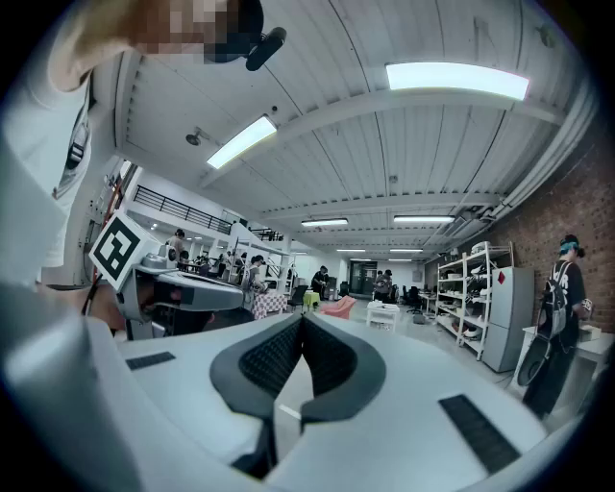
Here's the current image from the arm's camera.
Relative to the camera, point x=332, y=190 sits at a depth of 2.71 metres.
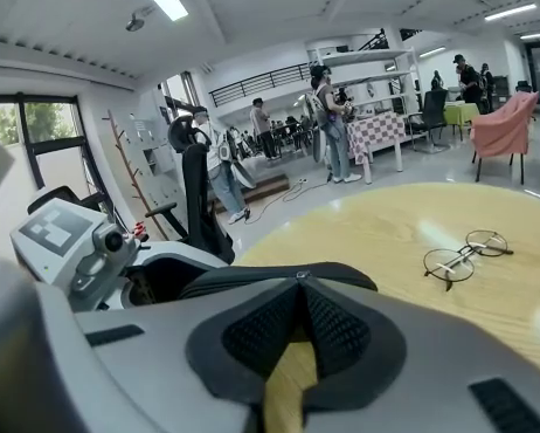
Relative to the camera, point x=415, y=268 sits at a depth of 0.16 metres.
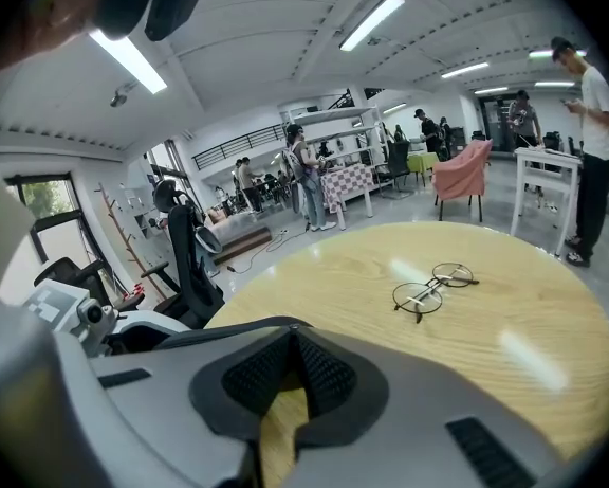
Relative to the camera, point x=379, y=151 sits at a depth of 3.50 metres.
